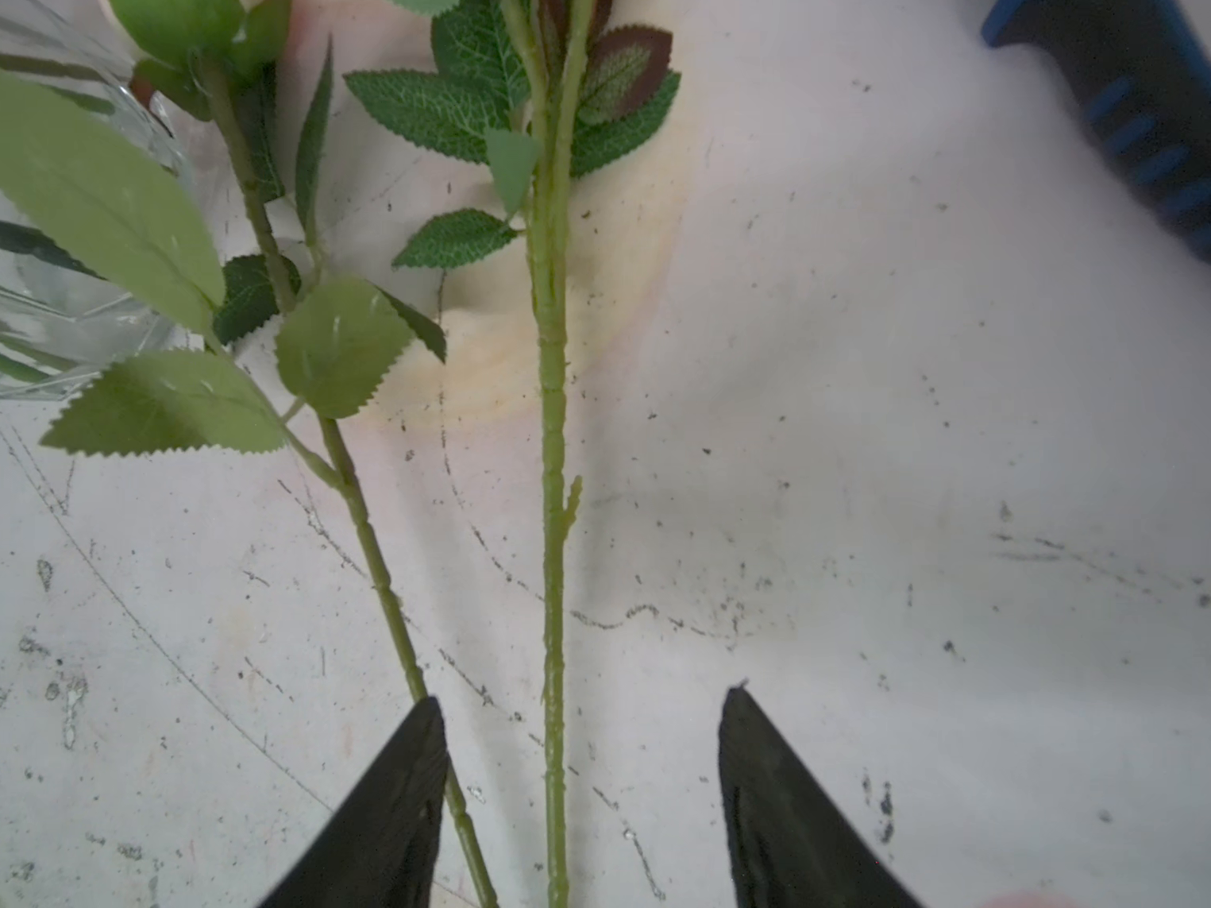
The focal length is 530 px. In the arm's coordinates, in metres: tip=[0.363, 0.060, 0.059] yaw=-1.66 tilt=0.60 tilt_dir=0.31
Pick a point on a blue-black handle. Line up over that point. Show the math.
Blue-black handle: at (1181, 136)
Where the gripper would land: (622, 646)
Gap right in the picture ≈ 0.107 m
Gap up in the picture ≈ 0.100 m
Picture right, in the arm's axes = (cos(yaw), sin(yaw)) = (cos(-1.66), sin(-1.66)) = (-0.089, -0.996)
Picture up, in the arm's axes = (-sin(yaw), cos(yaw)) = (0.996, -0.089)
Move = gap right · picture right + gap up · picture up = 0.107 · (-0.089, -0.996) + 0.100 · (0.996, -0.089) = (0.090, -0.115) m
New position = tip + move = (0.363, 0.060) + (0.090, -0.115) = (0.453, -0.055) m
Length of the move = √(0.090² + (-0.115)²) = 0.146 m
Lined up to begin with (within 0.02 m)? 0.146 ≥ 0.02, so no
